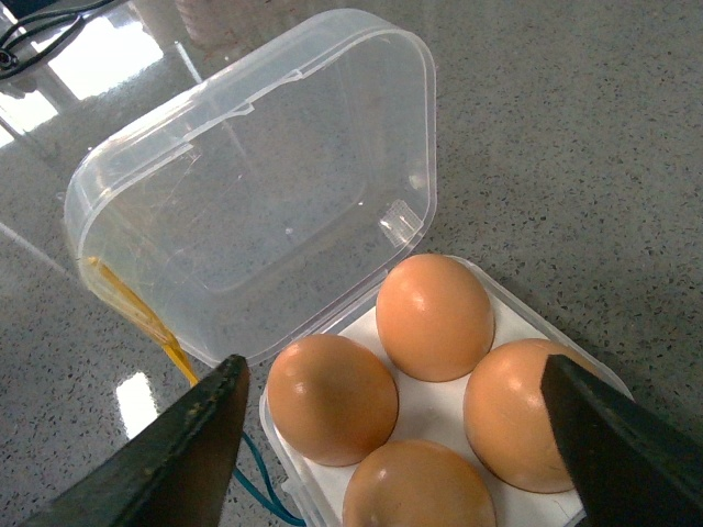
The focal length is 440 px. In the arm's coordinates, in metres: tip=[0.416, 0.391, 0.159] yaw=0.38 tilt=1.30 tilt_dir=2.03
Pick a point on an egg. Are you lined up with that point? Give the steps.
Egg: at (331, 390)
Going straight down, the gripper lands at: (414, 428)
Offset right in the picture ≈ -0.022 m
Offset up in the picture ≈ 0.009 m
Picture right, in the arm's axes = (cos(yaw), sin(yaw)) = (cos(0.38), sin(0.38)) = (0.929, 0.371)
Picture up, in the arm's axes = (-sin(yaw), cos(yaw)) = (-0.371, 0.929)
Move = offset right × picture right + offset up × picture up = -0.022 × (0.929, 0.371) + 0.009 × (-0.371, 0.929) = (-0.024, 0.000) m
Goal = tip + move = (0.416, 0.391) + (-0.024, 0.000) = (0.392, 0.391) m
Length of the move = √((-0.024)² + 0.000²) = 0.024 m
Lined up (within 0.02 m)? 0.024 ≥ 0.02, so no
